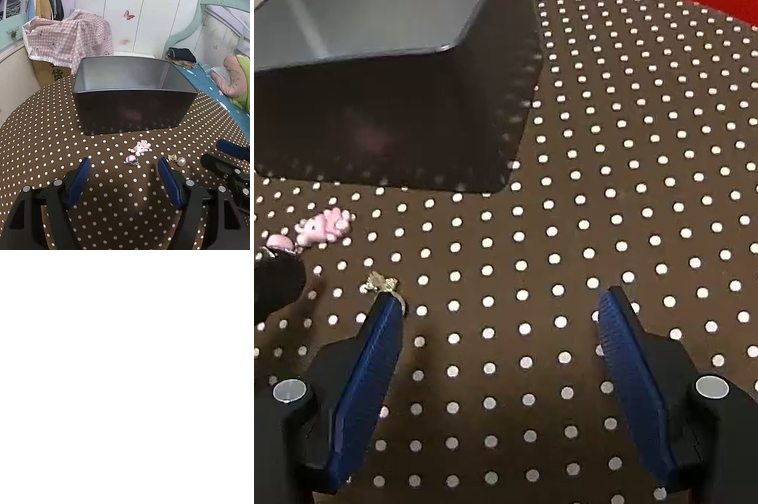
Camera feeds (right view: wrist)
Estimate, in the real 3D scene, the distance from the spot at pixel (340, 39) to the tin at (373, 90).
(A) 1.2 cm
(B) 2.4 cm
(B) 2.4 cm

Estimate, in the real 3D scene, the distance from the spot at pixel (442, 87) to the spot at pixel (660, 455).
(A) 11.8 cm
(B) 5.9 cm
(A) 11.8 cm

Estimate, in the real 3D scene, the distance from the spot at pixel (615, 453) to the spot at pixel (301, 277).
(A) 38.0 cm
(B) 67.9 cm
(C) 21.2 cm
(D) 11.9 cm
(D) 11.9 cm

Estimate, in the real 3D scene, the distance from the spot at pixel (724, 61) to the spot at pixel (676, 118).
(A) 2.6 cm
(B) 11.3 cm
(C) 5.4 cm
(C) 5.4 cm

